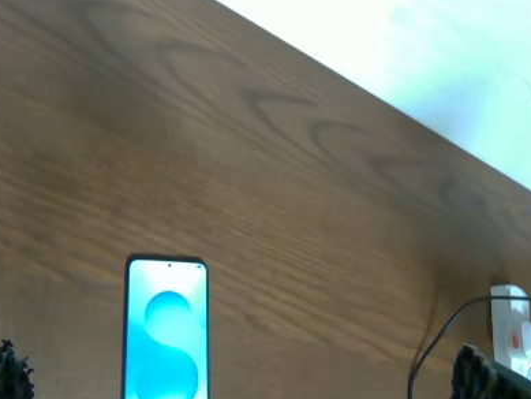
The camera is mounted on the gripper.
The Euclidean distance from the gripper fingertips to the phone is 29.8 cm.
